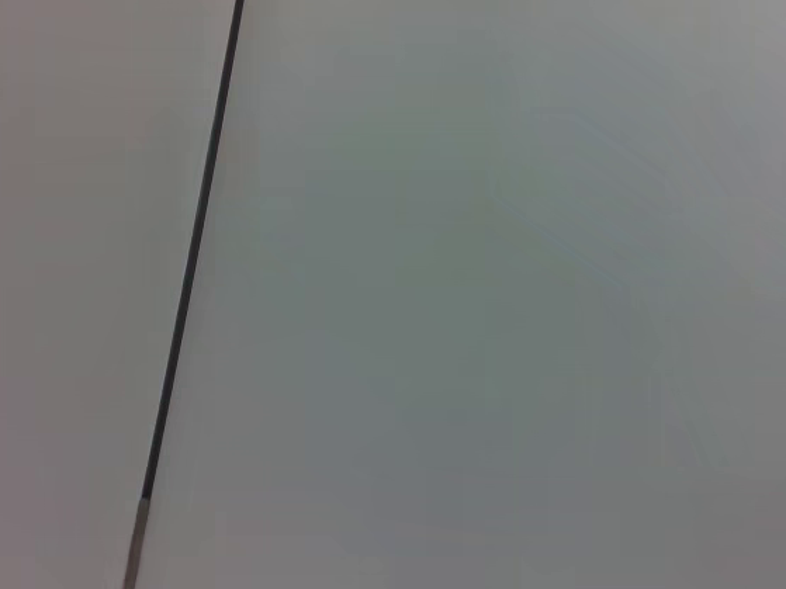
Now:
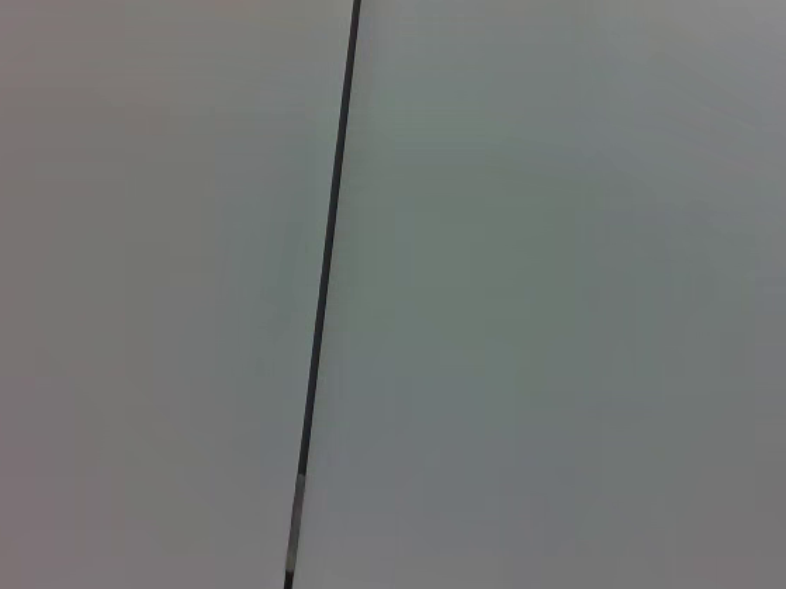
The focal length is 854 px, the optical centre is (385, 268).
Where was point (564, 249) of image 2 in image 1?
[453, 261]
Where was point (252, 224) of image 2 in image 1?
[106, 216]
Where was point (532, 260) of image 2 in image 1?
[418, 272]
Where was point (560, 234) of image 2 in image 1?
[449, 244]
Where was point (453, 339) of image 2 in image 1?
[328, 355]
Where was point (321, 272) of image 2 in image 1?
[184, 274]
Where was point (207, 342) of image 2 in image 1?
[42, 348]
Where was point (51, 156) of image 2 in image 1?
out of view
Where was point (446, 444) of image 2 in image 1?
[313, 472]
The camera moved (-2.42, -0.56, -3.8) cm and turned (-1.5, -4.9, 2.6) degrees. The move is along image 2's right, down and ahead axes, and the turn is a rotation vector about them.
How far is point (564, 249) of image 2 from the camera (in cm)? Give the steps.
Match in image 1: (453, 261)
Lens distortion: small
Corrected for the turn = (453, 261) rotated by (1.5, 4.9, -2.6) degrees = (526, 234)
Disparity in x = 526 - 564 = -38 px
Pixels from centre = 526 - 385 = 141 px
Depth = (focal length * move right - pixels from centre * move ahead) / disparity = (854 * (-2.42) - 141 * (-3.8)) / (-38) = (-2066.68 - (-535.8)) / (-38) = -1530.88 / (-38) = 40.3 cm
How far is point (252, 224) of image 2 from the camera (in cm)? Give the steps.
Match in image 1: (106, 216)
Lens distortion: small
Corrected for the turn = (106, 216) rotated by (1.5, 4.9, -2.6) degrees = (182, 206)
Disparity in x = 182 - 252 = -70 px
Pixels from centre = 182 - 385 = -203 px
Depth = (focal length * move right - pixels from centre * move ahead) / disparity = (854 * (-2.42) - (-203) * (-3.8)) / (-70) = (-2066.68 - 771.4) / (-70) = -2838.08 / (-70) = 40.5 cm
